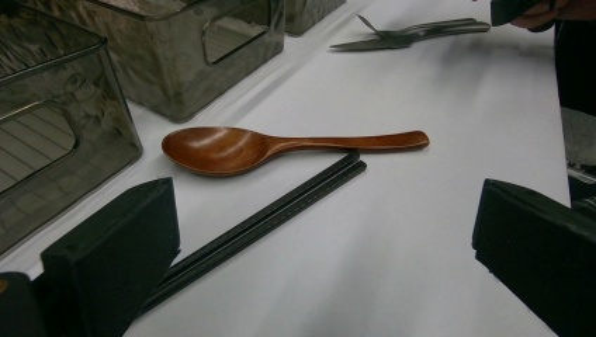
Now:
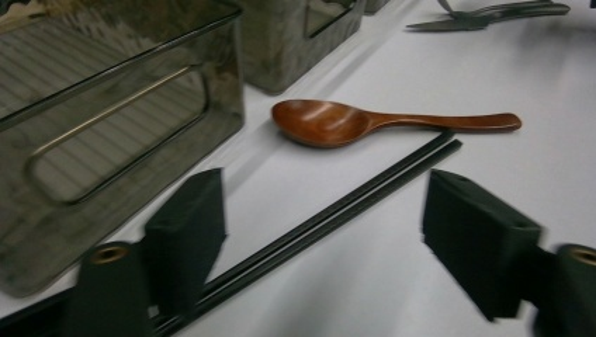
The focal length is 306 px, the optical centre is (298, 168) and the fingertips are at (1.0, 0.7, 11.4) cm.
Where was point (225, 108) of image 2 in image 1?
[117, 139]
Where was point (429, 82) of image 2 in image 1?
[345, 102]
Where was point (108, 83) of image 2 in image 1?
out of view
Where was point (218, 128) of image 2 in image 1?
[109, 160]
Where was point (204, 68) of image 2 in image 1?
[64, 102]
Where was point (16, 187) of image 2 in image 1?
out of view
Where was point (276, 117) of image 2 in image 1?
[167, 147]
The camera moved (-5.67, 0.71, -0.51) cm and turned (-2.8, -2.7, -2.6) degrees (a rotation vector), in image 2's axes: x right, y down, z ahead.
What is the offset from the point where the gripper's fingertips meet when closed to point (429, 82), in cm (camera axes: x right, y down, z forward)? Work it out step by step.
Match in image 1: (345, 102)
Lens distortion: small
With the camera's turn undone = (345, 102) rotated by (2.8, 2.7, 2.6) degrees = (364, 88)
Parallax in x = 364 - 429 = -65 px
Pixels from centre = 364 - 298 = 66 px
Depth = (focal length × move right - pixels from centre × move ahead) / parallax = (306 × (-5.67) - 66 × (-0.51)) / (-65) = (-1735.02 - (-33.66)) / (-65) = -1701.36 / (-65) = 26.2 cm
Right of the camera ≈ 11.4 cm
Down from the camera ≈ -7.5 cm
From the fingertips = (right, down, depth) - fingertips = (11.4, -7.5, 26.2) - (1.0, 0.7, 11.4) = (10.4, -8.2, 14.8) cm
Between the fingers? no
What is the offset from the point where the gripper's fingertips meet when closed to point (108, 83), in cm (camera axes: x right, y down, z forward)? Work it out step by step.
Match in image 1: out of view, so can't triangulate
Estimated depth ≈ 11.5 cm
Right of the camera = (x - centre x) × depth / focal length = (108 - 298) × 11.5 / 306 = -7.1 cm
Down from the camera = (y - centre y) × depth / focal length = (83 - 168) × 11.5 / 306 = -3.2 cm
From the fingertips = (right, down, depth) - fingertips = (-7.1, -3.2, 11.5) - (1.0, 0.7, 11.4) = (-8.1, -3.9, 0.1) cm
Between the fingers? no
